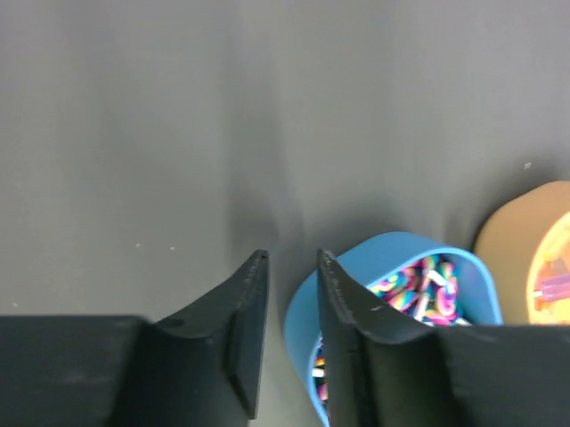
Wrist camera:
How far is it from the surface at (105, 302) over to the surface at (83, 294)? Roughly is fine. roughly 1 centimeter
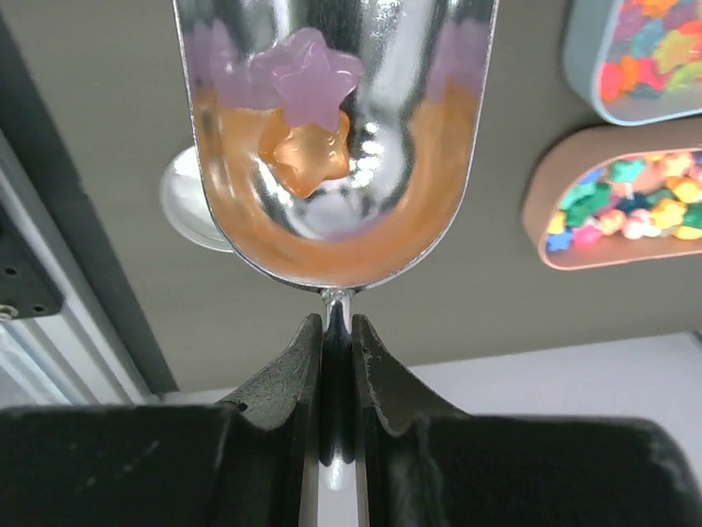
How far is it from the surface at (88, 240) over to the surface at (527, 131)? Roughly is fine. roughly 31 centimeters
